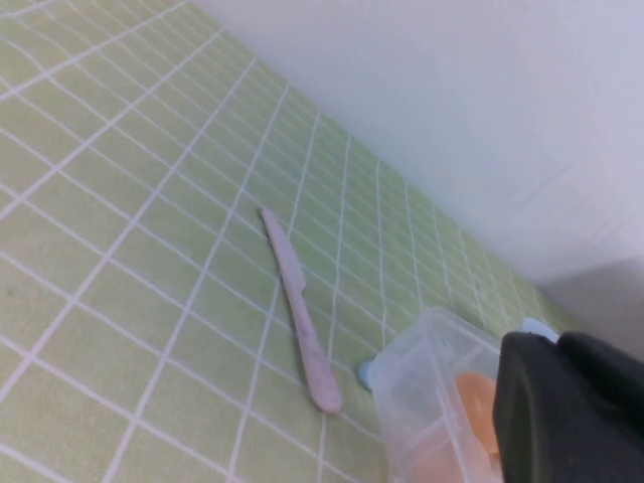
[request] Depth estimate for the egg box at x=423, y=393, please. (Unit: mm) Leave out the unit.
[reply] 398
[request] Camera distance of the point at x=46, y=70? (Unit: mm) Leave out the unit.
[reply] 466
[request] What's the z-distance of the point at x=306, y=127 from the camera? (Unit: mm) Leave out the unit.
[reply] 758
[request] Please determine how far apart the point at x=474, y=338 and the egg box at x=423, y=393 are. (Unit: mm) Leave out the unit.
[reply] 80
